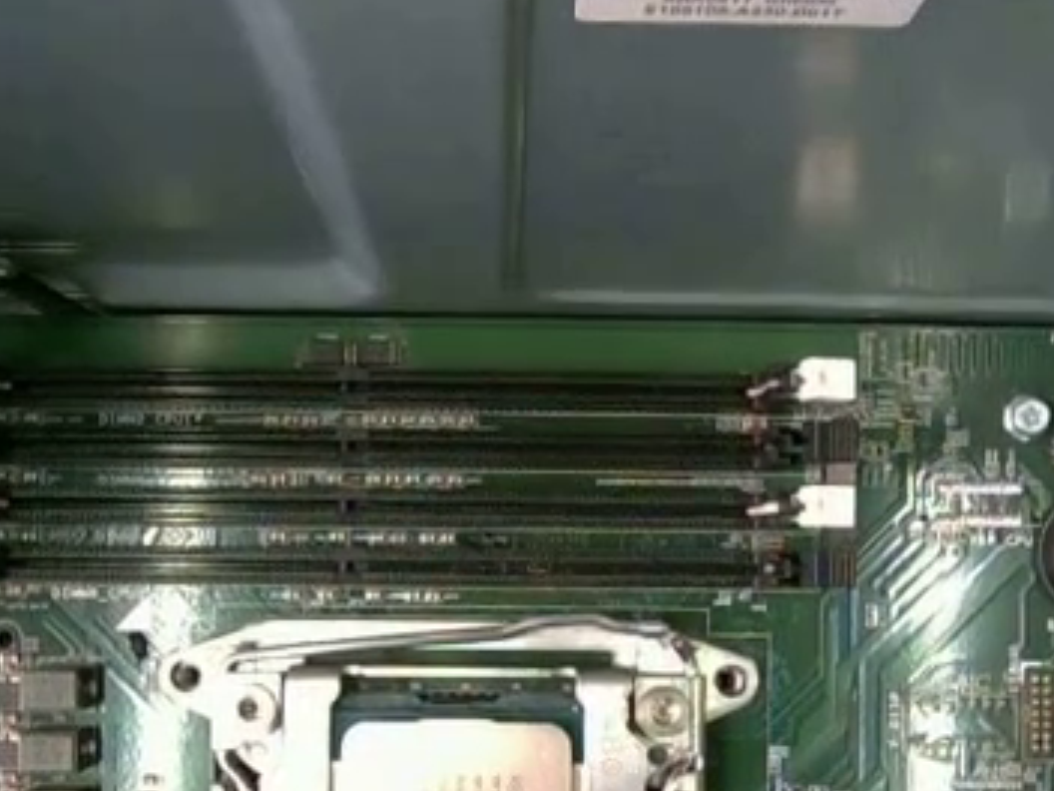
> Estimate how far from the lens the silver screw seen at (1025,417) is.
20.7 cm.
